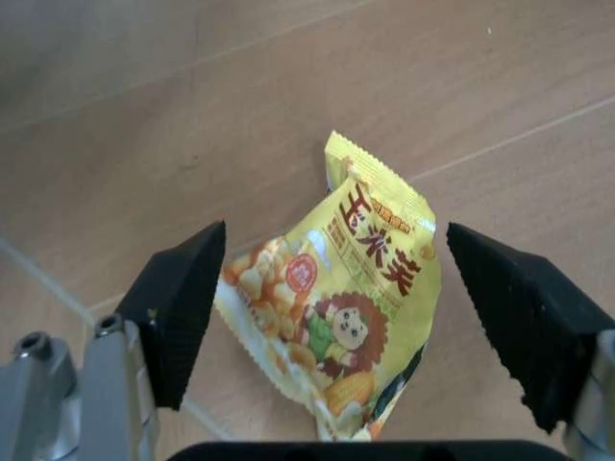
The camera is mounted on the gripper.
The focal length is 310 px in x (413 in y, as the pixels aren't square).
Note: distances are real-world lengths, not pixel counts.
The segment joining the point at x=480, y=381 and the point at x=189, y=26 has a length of 29.9 centimeters.
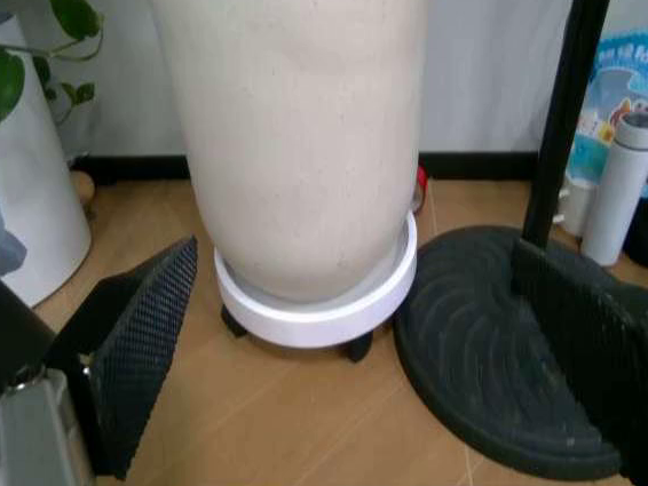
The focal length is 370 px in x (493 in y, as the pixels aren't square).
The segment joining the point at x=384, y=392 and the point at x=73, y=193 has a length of 80.5 centimeters.
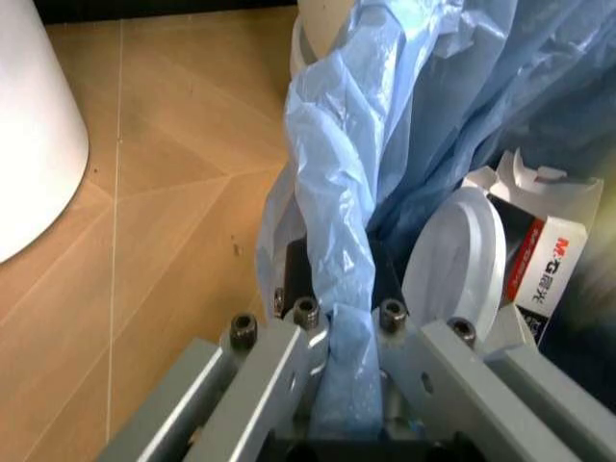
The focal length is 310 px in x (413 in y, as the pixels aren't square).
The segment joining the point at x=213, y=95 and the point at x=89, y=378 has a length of 46.2 centimeters.
